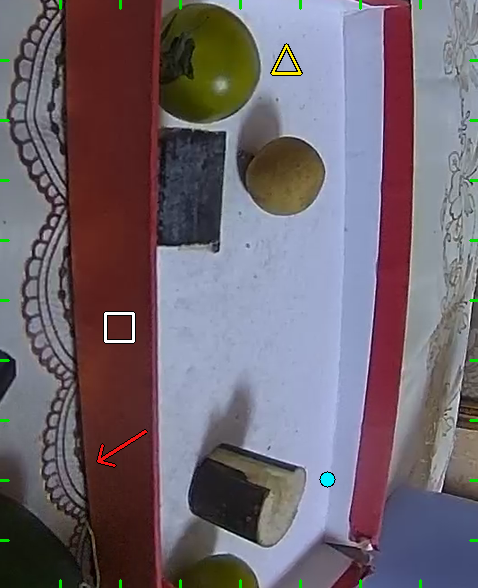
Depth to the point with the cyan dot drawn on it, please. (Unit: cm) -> 37.0
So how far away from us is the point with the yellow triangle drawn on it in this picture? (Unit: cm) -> 25.2
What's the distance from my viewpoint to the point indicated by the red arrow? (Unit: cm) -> 18.8
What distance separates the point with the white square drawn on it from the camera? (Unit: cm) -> 16.7
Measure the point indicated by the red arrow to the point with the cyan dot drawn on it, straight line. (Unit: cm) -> 21.0
